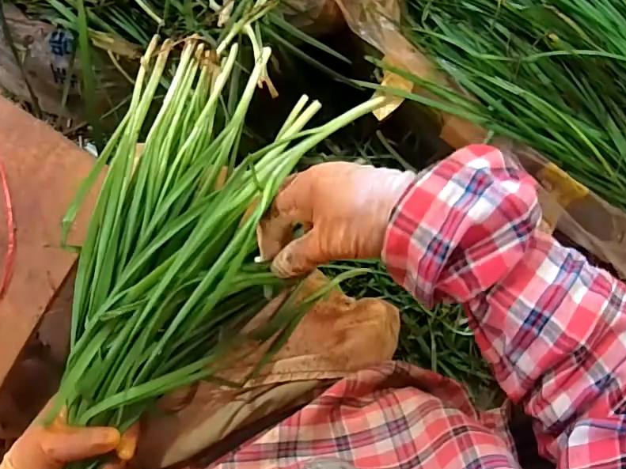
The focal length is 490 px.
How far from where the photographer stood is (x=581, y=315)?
0.24 meters

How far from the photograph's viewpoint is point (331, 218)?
28.8 cm

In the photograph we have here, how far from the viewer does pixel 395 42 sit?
527 mm

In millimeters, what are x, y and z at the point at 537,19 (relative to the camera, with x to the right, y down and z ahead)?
(248, -232, 445)

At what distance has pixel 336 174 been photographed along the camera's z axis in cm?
29.7

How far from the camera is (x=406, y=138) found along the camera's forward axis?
0.70 meters

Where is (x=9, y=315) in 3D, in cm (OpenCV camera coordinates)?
(-33.1, 8.3, 45.3)

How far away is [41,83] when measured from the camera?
1.868 ft

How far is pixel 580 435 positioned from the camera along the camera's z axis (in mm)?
226

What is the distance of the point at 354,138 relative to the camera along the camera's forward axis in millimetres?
693

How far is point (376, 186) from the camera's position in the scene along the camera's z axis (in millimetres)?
282

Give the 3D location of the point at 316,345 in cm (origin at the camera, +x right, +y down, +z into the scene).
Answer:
(0.4, 9.6, 41.5)
